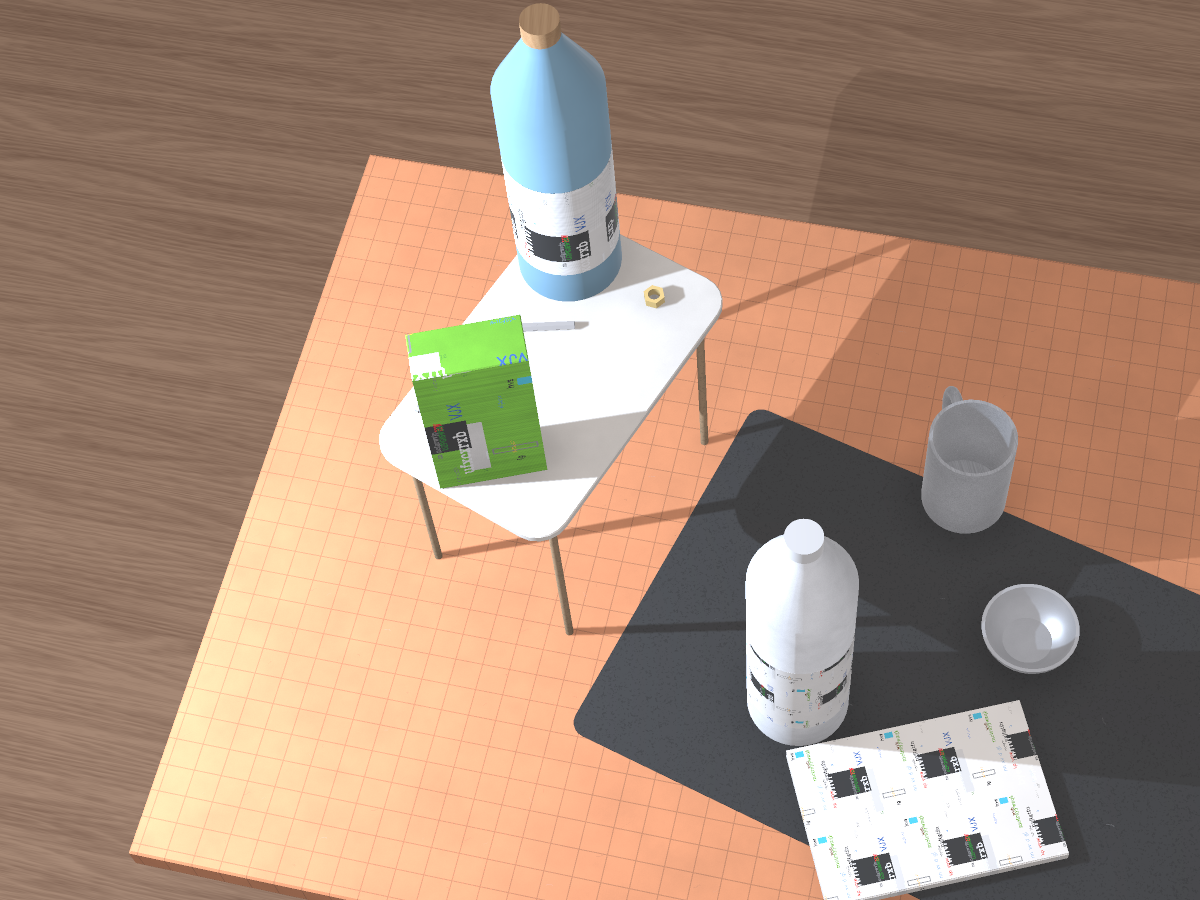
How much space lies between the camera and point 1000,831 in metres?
1.866

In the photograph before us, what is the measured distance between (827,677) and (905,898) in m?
0.205

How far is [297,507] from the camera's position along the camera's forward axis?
2.069m

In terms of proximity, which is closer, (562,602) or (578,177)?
(578,177)

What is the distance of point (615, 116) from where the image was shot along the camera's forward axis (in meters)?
3.289

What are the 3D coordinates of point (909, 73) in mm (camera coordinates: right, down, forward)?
(455, -553, 3294)

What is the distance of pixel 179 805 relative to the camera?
76.14 inches

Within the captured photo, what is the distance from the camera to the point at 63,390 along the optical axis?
311.7 cm

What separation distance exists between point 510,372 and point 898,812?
52.4 centimetres

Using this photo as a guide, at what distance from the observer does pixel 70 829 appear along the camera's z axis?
2.801 meters

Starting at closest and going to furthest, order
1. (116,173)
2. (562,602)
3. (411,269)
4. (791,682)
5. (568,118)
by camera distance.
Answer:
(568,118)
(791,682)
(562,602)
(411,269)
(116,173)

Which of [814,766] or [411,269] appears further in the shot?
[411,269]

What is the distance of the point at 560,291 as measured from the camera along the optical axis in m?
1.873

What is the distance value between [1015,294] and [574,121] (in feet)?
2.038

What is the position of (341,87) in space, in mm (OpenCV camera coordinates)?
(-386, -541, 3347)

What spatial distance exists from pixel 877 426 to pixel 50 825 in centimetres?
129.2

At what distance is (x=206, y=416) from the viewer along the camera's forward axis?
3082 mm
